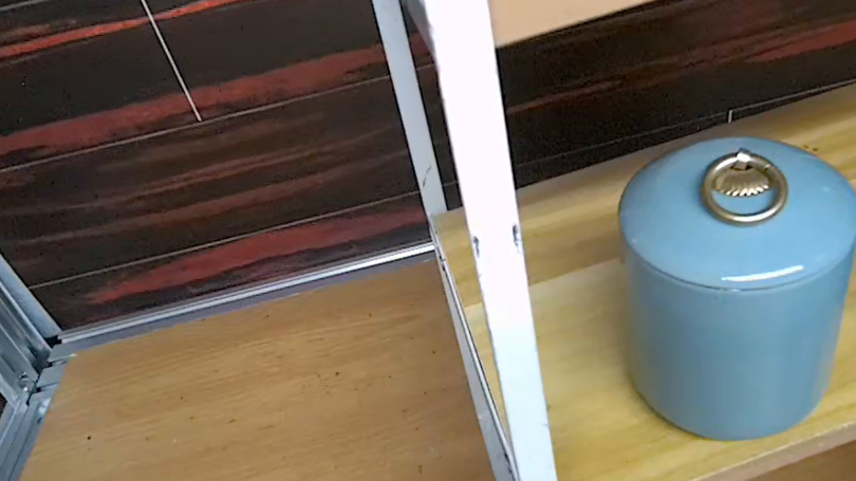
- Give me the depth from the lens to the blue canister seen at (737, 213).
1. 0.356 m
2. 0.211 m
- 2.
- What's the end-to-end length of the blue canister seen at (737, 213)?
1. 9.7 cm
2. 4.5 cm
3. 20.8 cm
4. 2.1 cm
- 1.
